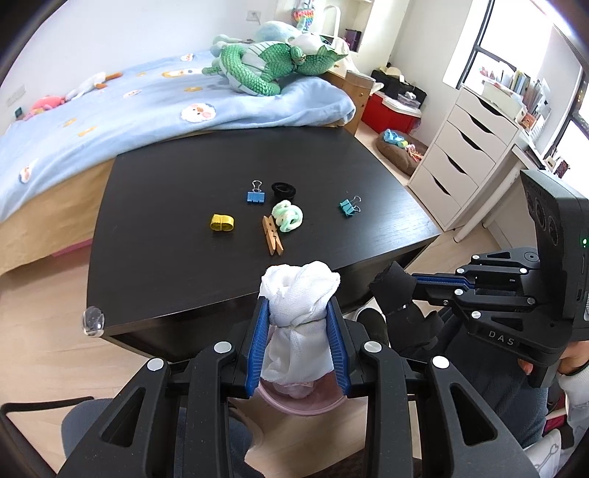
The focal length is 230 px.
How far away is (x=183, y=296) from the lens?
0.231 m

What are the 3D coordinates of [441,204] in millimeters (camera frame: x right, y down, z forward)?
(742, -231, 987)

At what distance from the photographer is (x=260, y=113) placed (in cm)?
45.9

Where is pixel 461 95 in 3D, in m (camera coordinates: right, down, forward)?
(0.744, -0.699, 0.640)

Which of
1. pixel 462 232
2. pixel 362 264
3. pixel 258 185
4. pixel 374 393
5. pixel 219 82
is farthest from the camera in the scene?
pixel 462 232

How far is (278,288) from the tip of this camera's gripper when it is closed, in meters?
0.021

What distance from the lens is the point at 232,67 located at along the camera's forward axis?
41.3cm

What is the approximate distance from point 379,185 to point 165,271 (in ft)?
1.319

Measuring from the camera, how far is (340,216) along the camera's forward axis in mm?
348

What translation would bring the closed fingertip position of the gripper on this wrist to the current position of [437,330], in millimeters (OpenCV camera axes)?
(107, 27, 9)

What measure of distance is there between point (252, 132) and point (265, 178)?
0.581 feet

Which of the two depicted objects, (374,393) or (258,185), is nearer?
(374,393)

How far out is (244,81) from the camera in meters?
0.439

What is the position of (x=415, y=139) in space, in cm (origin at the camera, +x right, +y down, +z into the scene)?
(89.9, -83.8, 142.0)

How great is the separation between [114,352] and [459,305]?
30.49 inches

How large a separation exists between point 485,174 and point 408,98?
3.057ft

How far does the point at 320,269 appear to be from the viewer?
0.124 metres

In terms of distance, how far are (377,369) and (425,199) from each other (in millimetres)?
1246

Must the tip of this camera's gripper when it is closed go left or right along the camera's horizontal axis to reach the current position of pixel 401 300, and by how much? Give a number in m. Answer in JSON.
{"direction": "right", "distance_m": 0.081}

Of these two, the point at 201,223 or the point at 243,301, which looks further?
the point at 201,223

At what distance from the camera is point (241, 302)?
0.841 feet

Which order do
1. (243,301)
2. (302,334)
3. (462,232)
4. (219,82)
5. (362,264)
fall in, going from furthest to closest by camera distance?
1. (462,232)
2. (219,82)
3. (362,264)
4. (243,301)
5. (302,334)

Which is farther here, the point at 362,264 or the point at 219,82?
the point at 219,82

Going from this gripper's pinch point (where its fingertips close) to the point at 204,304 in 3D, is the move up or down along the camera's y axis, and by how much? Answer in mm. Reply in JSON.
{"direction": "down", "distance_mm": 27}

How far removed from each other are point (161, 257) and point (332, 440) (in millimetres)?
599

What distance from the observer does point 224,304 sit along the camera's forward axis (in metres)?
0.244

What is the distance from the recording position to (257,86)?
1.514ft
